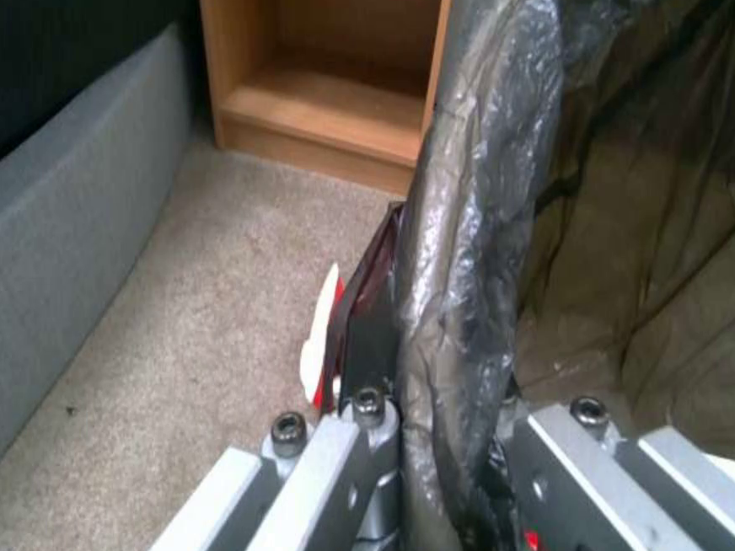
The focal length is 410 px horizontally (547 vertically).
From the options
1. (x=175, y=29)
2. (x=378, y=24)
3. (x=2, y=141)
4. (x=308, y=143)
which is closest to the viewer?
(x=2, y=141)

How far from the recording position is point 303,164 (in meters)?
0.802

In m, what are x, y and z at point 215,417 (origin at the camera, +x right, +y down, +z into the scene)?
(-0.184, 0.129, 0.505)

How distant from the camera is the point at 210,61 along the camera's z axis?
736mm

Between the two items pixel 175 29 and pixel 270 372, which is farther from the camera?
pixel 175 29

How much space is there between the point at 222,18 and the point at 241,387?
0.492 metres

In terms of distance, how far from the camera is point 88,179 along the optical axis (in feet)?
1.591

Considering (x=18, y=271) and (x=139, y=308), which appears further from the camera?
(x=139, y=308)

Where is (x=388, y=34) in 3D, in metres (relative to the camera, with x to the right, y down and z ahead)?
(0.049, -0.397, 0.924)

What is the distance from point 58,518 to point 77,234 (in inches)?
8.97

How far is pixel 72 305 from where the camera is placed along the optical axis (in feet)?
1.593

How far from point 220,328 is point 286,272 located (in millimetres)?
120

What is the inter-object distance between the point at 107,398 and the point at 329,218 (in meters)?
0.384

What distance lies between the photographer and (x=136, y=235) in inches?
23.43

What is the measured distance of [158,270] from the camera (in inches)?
24.45

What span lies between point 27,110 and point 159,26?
232 mm

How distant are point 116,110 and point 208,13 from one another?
244 mm

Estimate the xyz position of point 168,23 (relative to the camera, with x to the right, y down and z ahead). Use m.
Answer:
(-0.293, -0.279, 0.623)

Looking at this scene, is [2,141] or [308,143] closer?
[2,141]

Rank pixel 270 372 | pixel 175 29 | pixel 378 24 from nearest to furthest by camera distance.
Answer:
pixel 270 372 → pixel 175 29 → pixel 378 24

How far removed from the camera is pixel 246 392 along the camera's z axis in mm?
529

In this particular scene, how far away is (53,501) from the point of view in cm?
42.5

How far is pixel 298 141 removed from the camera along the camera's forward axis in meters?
0.783
